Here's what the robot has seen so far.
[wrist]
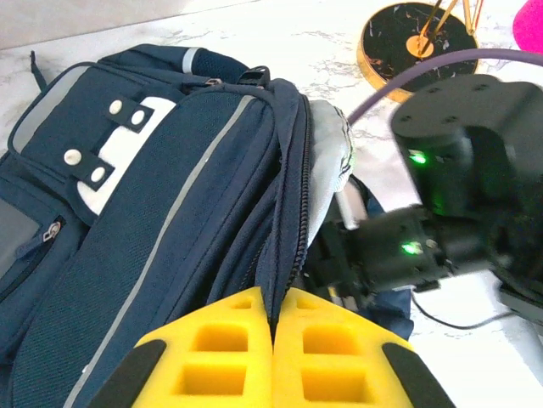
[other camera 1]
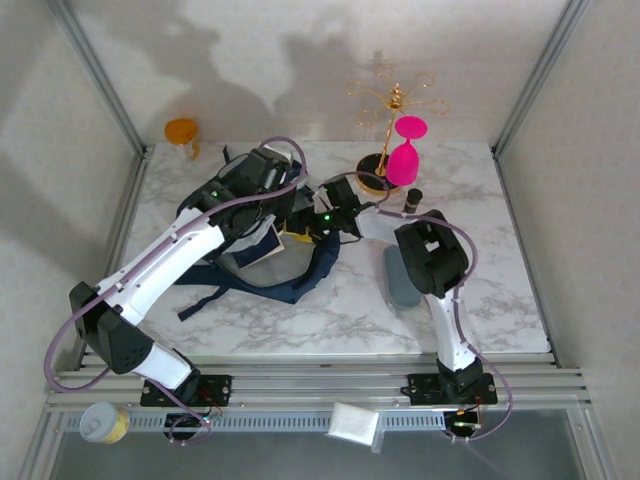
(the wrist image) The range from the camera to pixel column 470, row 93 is 172 mm.
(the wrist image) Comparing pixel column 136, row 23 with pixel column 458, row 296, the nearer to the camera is pixel column 458, row 296.
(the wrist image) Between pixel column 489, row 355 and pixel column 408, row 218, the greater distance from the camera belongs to pixel column 489, row 355.
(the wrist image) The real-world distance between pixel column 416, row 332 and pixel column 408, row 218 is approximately 184 mm.
